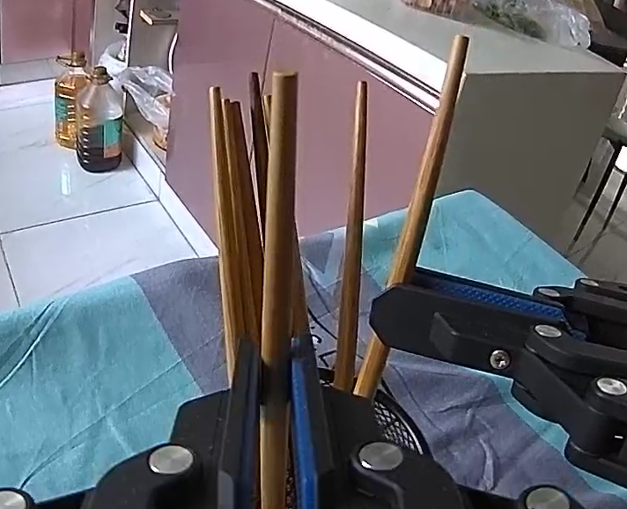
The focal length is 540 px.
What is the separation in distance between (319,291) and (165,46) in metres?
1.350

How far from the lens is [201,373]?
1.026 feet

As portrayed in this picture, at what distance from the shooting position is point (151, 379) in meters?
0.301

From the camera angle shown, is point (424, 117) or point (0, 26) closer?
point (424, 117)

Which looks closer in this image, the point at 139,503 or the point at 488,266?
the point at 139,503

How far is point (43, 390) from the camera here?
27.4 cm

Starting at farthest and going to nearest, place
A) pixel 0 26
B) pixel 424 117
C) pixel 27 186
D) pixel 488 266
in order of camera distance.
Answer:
pixel 0 26 > pixel 27 186 > pixel 424 117 > pixel 488 266

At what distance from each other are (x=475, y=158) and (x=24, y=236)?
1.200m

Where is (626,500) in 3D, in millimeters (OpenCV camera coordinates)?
(213, 168, 293)

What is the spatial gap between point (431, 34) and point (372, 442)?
30.27 inches

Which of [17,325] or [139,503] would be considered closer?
[139,503]

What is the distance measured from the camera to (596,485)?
1.000 feet

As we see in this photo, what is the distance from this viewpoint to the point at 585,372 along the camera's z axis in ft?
0.380

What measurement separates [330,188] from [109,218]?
34.16 inches

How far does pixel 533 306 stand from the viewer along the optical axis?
0.149 metres

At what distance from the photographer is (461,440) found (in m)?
0.320

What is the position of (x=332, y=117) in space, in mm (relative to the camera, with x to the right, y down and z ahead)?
(32, -218, 849)

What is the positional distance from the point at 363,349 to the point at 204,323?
10.4 centimetres

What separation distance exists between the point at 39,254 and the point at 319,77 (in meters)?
0.927

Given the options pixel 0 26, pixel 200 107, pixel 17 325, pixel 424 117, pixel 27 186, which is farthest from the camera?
pixel 0 26

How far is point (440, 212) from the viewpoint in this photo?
51.4 centimetres

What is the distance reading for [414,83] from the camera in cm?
69.7

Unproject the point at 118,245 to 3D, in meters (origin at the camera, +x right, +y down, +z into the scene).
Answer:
(-0.536, -0.021, 1.428)
